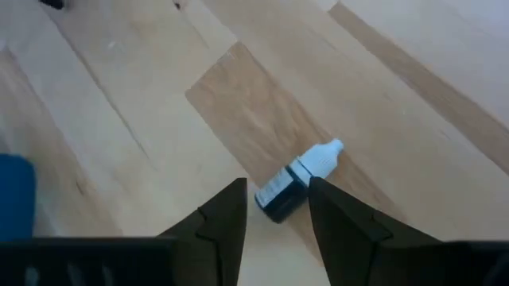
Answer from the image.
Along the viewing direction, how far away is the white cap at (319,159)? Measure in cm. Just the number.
12
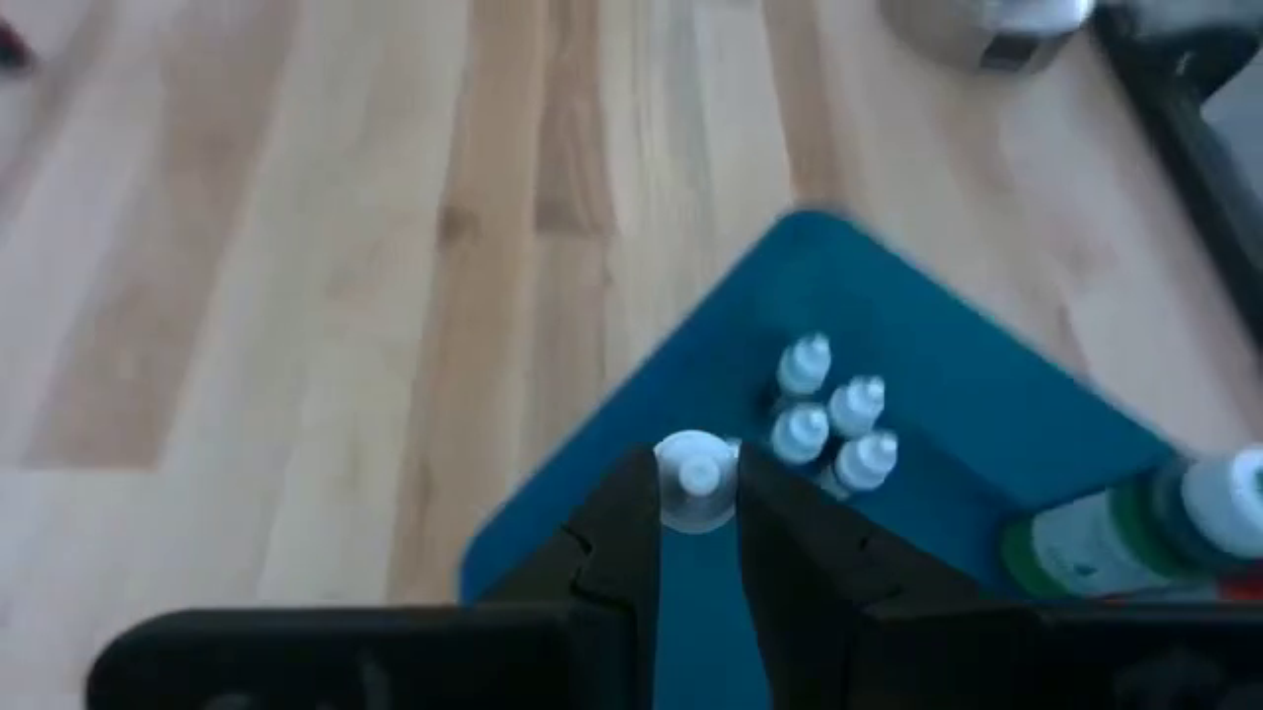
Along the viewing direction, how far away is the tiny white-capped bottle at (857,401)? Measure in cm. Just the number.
23
